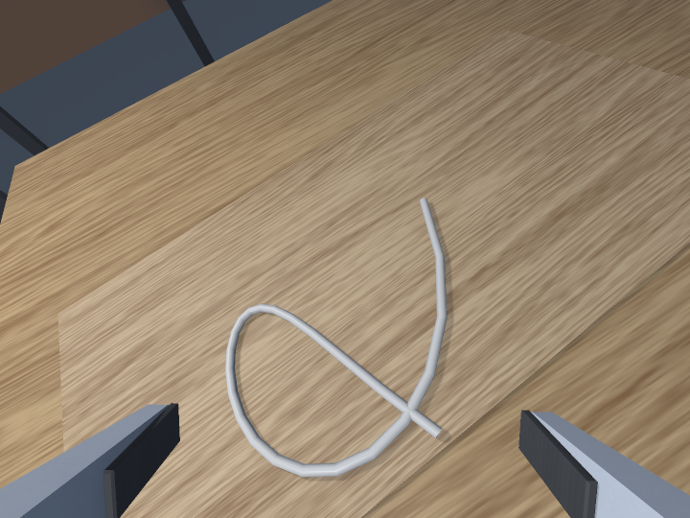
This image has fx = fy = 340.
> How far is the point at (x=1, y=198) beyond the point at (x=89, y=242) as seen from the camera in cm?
67.4
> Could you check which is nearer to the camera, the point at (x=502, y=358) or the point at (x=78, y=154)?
point at (x=502, y=358)
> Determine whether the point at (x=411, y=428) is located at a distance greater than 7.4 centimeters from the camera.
yes
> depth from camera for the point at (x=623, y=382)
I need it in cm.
16.1
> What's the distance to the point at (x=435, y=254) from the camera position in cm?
21.8
